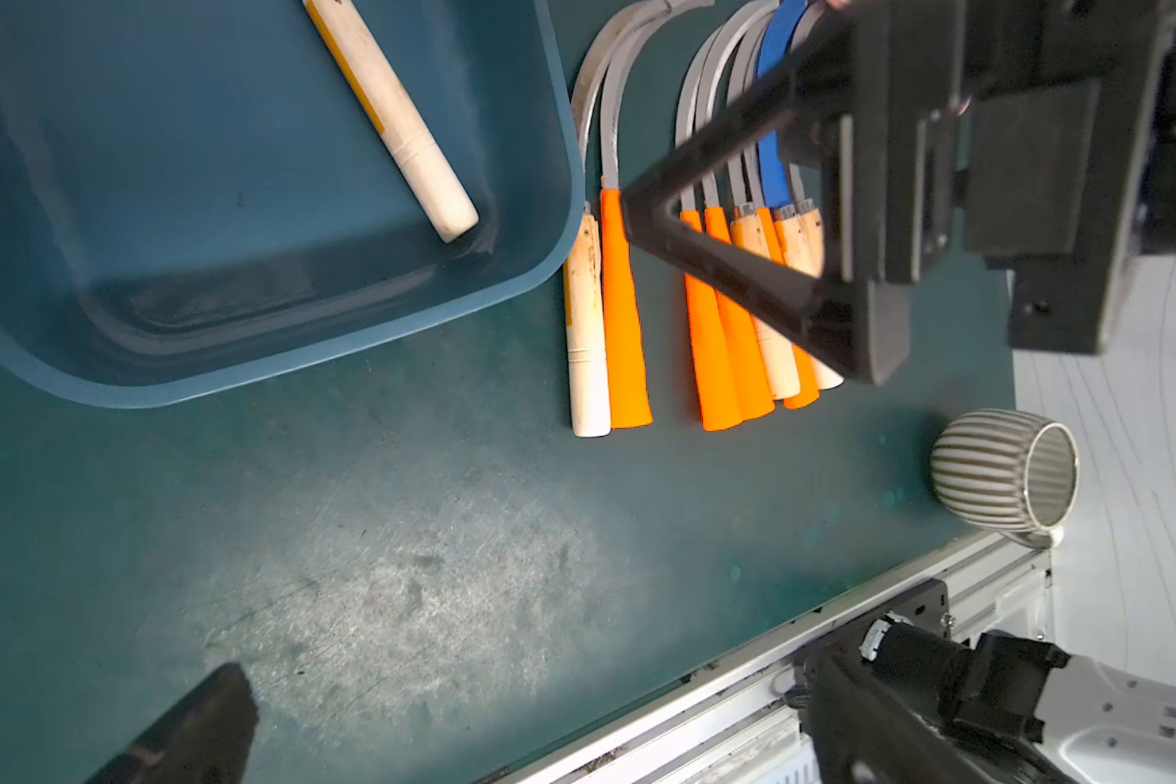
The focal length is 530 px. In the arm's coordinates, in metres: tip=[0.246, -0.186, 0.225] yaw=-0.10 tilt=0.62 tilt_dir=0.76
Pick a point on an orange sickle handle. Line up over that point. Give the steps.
Orange sickle handle: at (623, 322)
Spot straight below the gripper: (348, 500)
Error right in the picture ≈ 0.167 m
Error up in the picture ≈ 0.096 m
Picture right, in the arm's axes = (cos(yaw), sin(yaw)) = (cos(-0.10), sin(-0.10)) = (0.995, -0.100)
Picture up, in the arm's axes = (-sin(yaw), cos(yaw)) = (0.100, 0.995)
Move = error right · picture right + error up · picture up = 0.167 · (0.995, -0.100) + 0.096 · (0.100, 0.995) = (0.176, 0.079) m
New position = tip + move = (0.246, -0.186) + (0.176, 0.079) = (0.422, -0.107) m
Distance to move = √(0.176² + 0.079²) = 0.193 m
Lined up before the move (within 0.02 m)? 0.193 ≥ 0.02, so no
